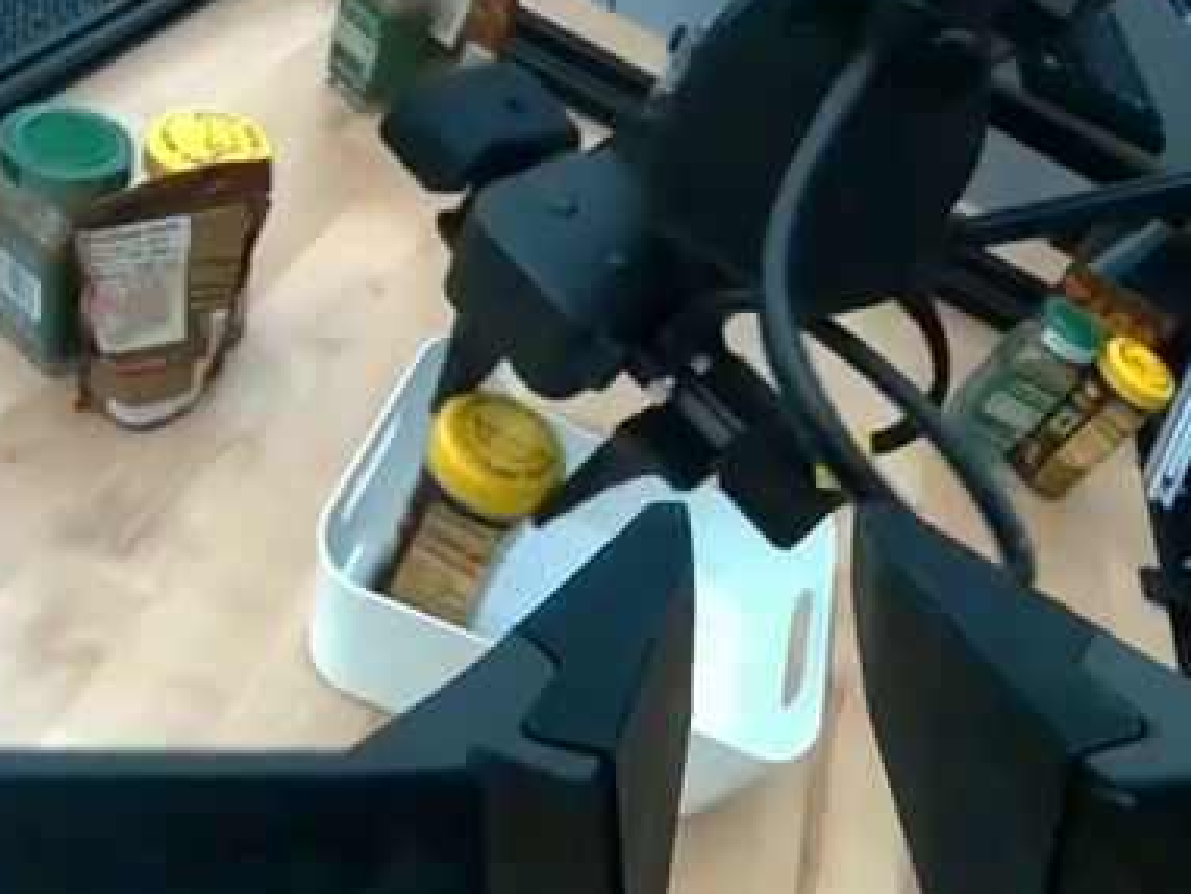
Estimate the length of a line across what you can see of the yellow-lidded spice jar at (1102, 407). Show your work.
Real size: about 11.3 cm
Opposite edges: (1027, 483), (1155, 355)
Apparent size = sqrt((1155 - 1027)^2 + (483 - 355)^2) = 181 px
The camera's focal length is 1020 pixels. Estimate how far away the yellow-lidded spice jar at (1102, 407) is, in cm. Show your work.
Distance = focal length * real size / apparent size = 1020 * 11.3 / 181 = 63.7 cm
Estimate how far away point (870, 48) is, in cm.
18.4
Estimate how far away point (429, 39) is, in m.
0.64
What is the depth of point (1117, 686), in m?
0.07
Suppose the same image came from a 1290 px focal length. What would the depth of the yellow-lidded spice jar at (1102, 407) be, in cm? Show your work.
Distance = focal length * real size / apparent size = 1290 * 11.3 / 181 = 80.5 cm
